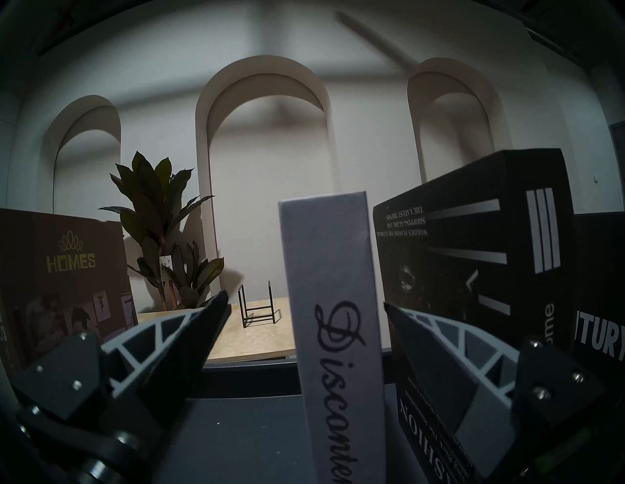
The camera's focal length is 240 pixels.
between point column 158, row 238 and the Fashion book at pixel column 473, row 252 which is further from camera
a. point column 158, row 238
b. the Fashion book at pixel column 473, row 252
a. point column 158, row 238
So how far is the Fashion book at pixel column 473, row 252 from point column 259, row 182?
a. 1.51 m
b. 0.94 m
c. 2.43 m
a. 1.51 m
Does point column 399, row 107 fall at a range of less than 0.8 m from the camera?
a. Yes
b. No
b. No
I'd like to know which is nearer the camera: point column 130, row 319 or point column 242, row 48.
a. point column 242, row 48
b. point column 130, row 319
b. point column 130, row 319
